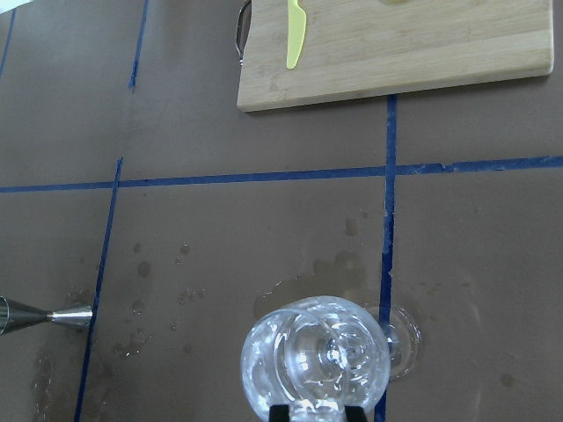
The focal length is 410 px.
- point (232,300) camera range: 46.6 centimetres.
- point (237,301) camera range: 46.3 centimetres.
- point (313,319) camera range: 22.1 centimetres.
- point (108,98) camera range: 64.6 centimetres.
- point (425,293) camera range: 37.4 centimetres.
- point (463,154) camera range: 38.4 centimetres.
